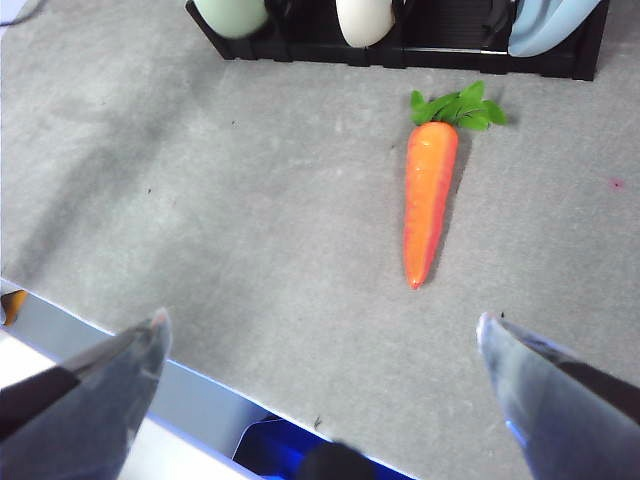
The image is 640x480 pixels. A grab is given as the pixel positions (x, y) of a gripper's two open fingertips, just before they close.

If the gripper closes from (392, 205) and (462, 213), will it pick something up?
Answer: Yes

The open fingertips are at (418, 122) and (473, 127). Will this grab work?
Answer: No

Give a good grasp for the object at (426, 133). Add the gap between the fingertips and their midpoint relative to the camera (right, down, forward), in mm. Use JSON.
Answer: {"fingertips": [[395, 208], [458, 213]], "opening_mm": 53, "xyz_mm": [83, -23, 381]}

